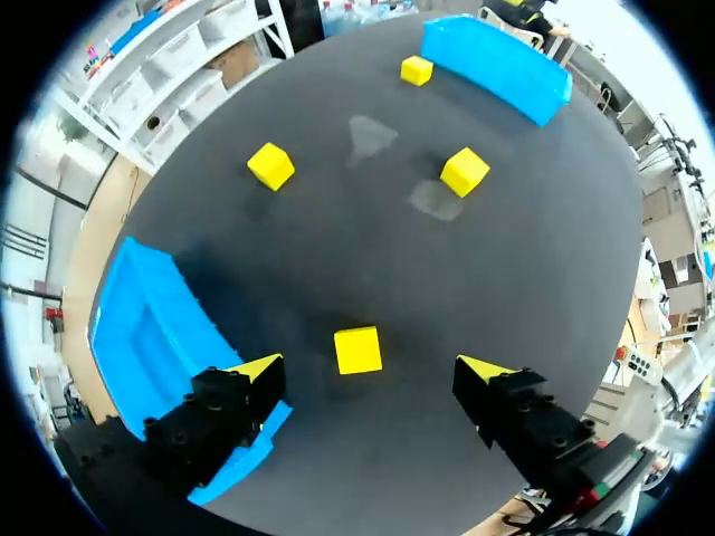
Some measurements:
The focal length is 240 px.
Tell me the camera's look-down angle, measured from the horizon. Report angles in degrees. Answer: 79°
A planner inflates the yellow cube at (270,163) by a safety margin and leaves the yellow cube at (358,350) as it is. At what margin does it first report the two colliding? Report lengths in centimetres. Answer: 14.4 centimeters
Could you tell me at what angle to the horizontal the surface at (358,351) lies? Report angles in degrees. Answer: 1°
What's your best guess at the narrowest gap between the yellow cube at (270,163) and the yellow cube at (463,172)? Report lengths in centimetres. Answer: 14.2 centimeters
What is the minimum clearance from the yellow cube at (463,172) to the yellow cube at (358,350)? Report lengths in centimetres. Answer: 14.1 centimeters
